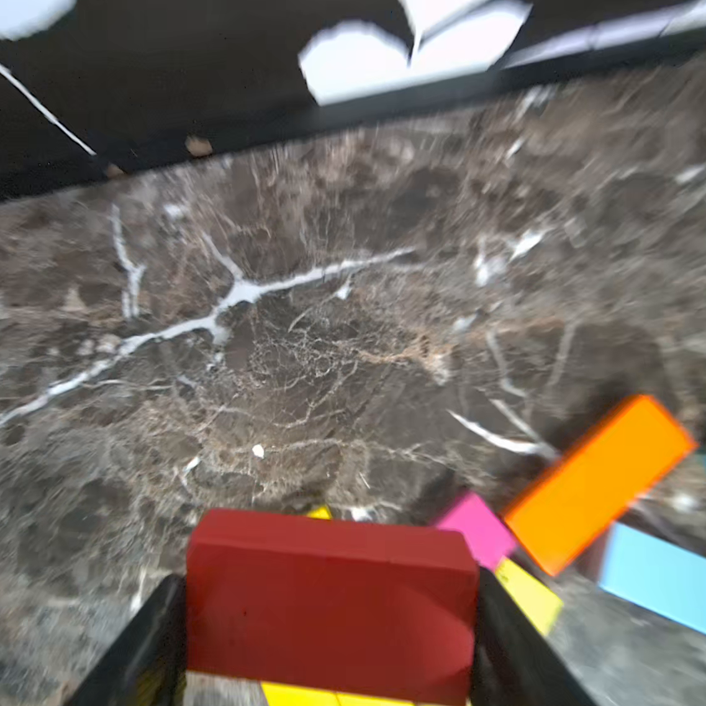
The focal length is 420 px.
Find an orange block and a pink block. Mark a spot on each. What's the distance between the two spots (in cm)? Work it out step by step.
Orange block: at (638, 444), depth: about 19.5 cm
Pink block: at (477, 516), depth: about 19.5 cm
Difference across the image: about 8.2 cm
Depth difference = 19.5 - 19.5 = 0.0 cm
Total distance = sqrt(difference across the image^2 + depth difference^2) = sqrt(8.2^2 + 0.0^2) = 8.2 cm
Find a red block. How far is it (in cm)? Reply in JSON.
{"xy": [323, 604], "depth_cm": 8.6}
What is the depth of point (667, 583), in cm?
18.3
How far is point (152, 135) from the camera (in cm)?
28.7
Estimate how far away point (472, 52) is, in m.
0.271
